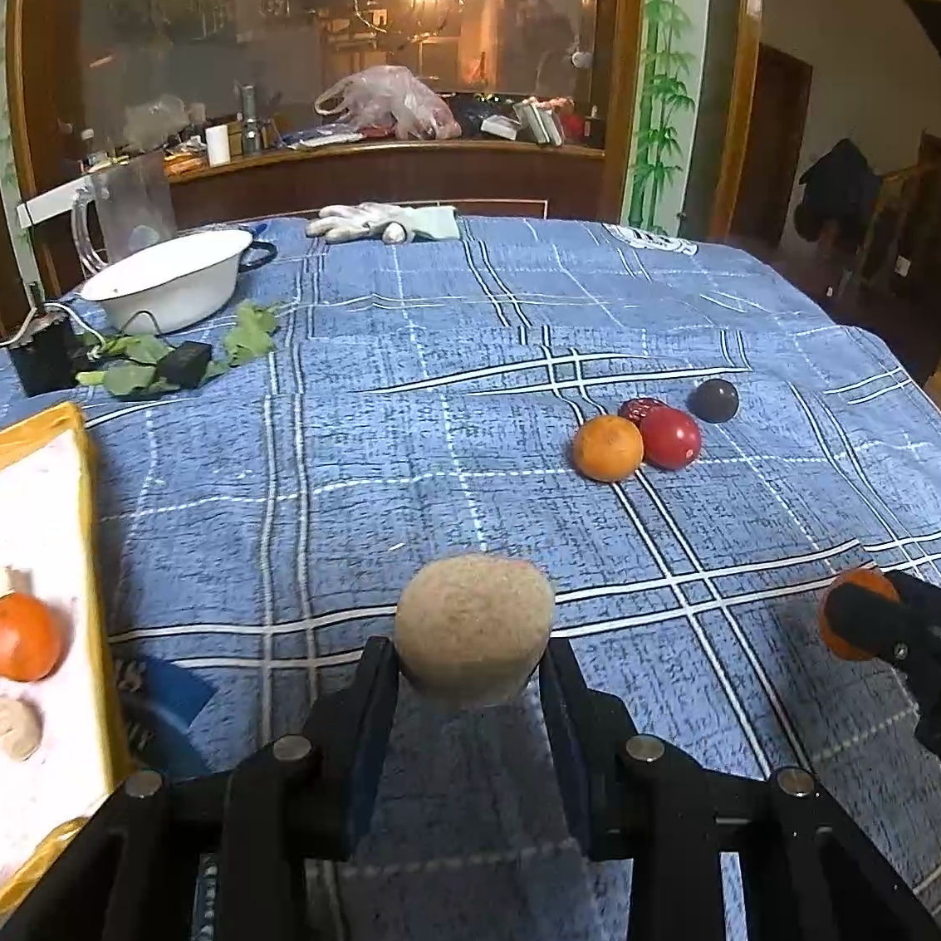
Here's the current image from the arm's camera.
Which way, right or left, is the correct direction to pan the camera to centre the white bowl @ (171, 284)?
Left
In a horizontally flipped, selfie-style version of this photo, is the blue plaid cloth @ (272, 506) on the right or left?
Right
